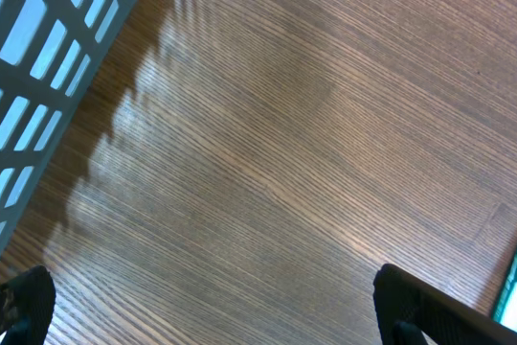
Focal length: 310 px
**Which direction, left or right, aligns the end effector with the grey basket at column 8, row 54?**
left

**Along the approach direction, how far is the grey basket at column 8, row 54 past the fingertips? I need it in inches.**
2.7

**In the wrist image, what vertical offset does the grey basket at column 8, row 54 have from the end effector's pointing axis? I need it in inches.**
2.4 up

